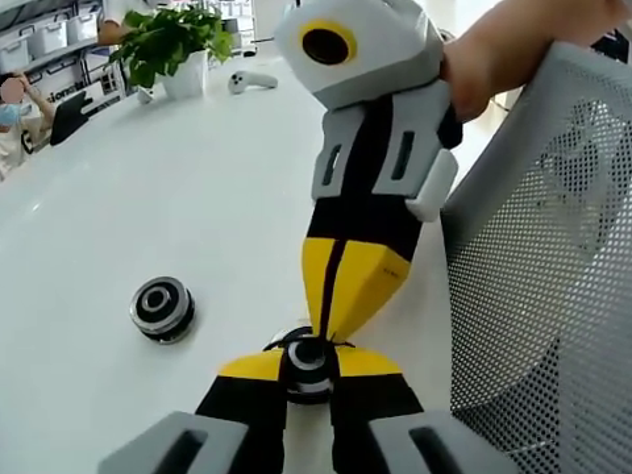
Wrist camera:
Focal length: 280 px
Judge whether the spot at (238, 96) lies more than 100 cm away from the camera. no
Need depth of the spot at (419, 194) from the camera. ~10.7 cm
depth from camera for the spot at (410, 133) ~11.8 cm
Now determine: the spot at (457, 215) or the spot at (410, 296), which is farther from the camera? the spot at (457, 215)
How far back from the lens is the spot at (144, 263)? ~19.9 cm
